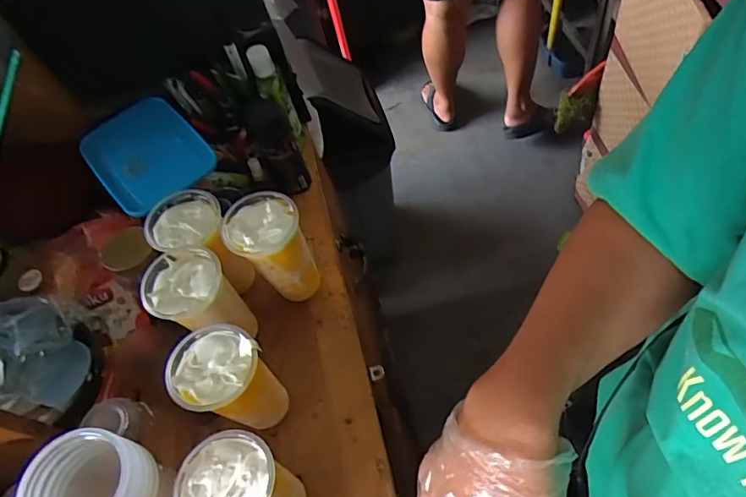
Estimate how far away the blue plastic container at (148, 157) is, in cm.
71.2
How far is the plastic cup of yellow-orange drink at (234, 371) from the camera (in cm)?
55.5
